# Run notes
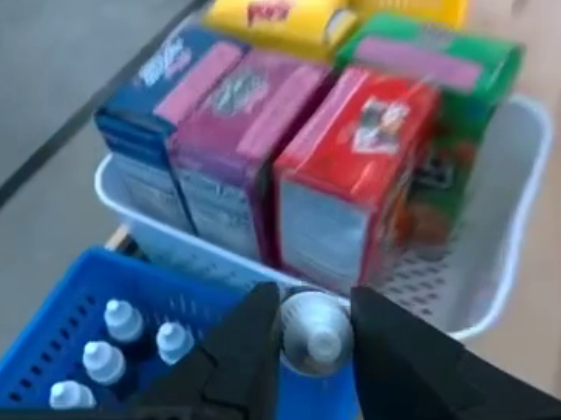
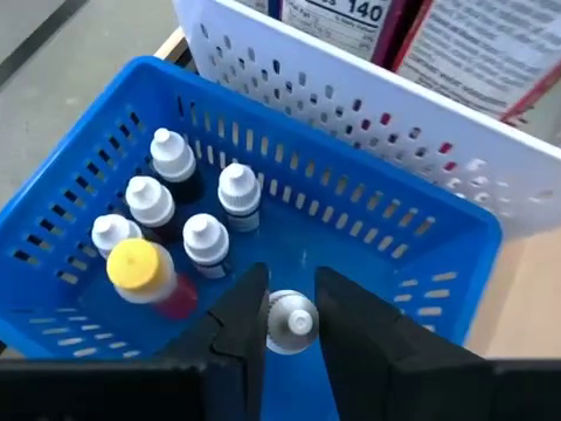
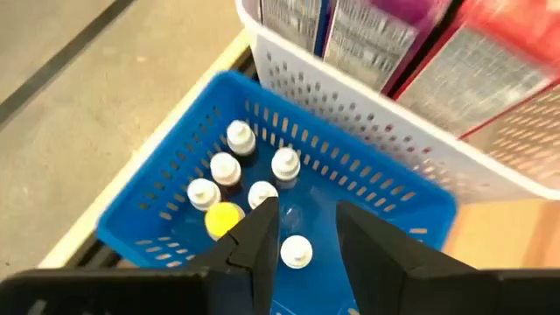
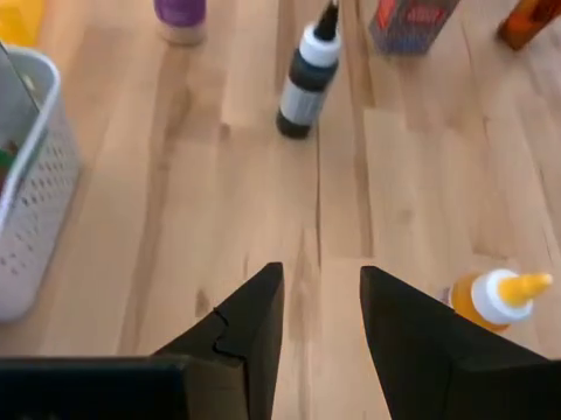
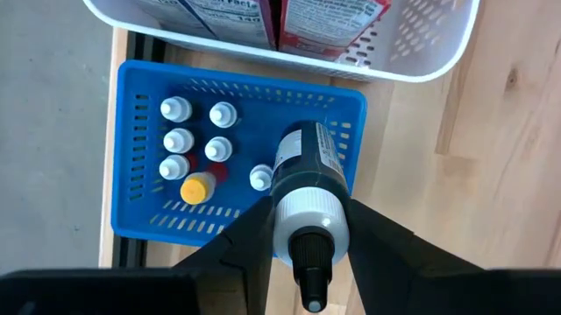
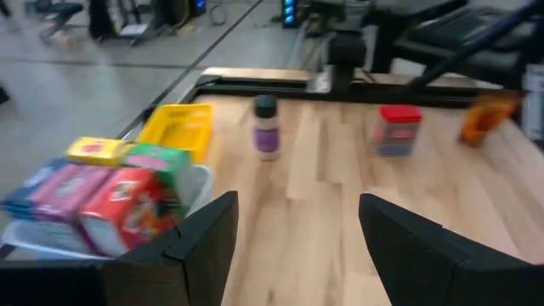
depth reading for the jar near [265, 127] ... 0.460 meters
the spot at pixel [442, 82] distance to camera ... 0.703 meters
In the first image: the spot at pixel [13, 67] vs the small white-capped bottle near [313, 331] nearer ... the small white-capped bottle near [313, 331]
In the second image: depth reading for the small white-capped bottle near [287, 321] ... 0.099 meters
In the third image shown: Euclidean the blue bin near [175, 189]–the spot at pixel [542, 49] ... 0.180 meters
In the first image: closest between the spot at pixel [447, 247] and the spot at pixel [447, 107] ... the spot at pixel [447, 107]
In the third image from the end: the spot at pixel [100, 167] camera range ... 0.288 meters
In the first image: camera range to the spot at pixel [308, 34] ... 0.233 meters
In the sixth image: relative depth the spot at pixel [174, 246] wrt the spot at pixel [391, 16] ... -0.731 meters
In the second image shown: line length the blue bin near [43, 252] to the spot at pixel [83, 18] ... 1.510 meters
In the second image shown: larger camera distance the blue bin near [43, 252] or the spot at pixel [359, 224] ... the spot at pixel [359, 224]
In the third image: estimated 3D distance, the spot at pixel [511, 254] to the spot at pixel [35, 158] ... 1.399 meters
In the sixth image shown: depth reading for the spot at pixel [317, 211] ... 0.411 meters
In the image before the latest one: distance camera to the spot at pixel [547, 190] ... 0.236 meters
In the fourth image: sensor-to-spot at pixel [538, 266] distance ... 0.317 meters
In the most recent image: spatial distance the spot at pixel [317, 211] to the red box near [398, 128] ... 0.205 meters
